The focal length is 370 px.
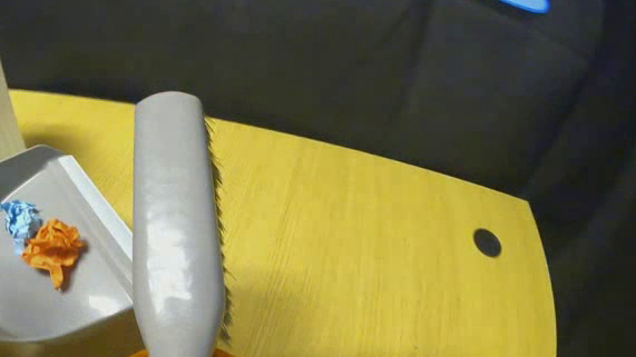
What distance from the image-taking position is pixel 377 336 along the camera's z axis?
0.277m

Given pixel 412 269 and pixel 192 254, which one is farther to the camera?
pixel 412 269

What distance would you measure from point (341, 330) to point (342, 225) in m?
0.129

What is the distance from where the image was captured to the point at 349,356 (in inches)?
10.14

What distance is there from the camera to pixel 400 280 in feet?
1.085

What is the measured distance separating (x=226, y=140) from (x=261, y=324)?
0.273 m

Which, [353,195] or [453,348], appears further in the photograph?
[353,195]

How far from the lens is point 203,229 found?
0.110 m

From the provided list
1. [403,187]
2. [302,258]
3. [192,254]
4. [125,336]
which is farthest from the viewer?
[403,187]

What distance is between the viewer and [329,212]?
0.380 metres

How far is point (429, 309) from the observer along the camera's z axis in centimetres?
31.2

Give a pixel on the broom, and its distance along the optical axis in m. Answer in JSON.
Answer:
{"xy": [178, 238], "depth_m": 0.105}

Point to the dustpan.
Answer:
[11, 283]

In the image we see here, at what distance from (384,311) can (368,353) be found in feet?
0.154

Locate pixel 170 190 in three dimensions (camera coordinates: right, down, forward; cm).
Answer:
(-4.9, 0.4, 11.2)

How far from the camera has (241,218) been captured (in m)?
0.343

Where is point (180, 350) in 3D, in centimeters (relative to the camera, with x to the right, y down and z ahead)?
(-3.6, 5.7, 8.7)

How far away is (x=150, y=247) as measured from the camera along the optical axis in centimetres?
10.2

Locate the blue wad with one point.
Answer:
[17, 217]
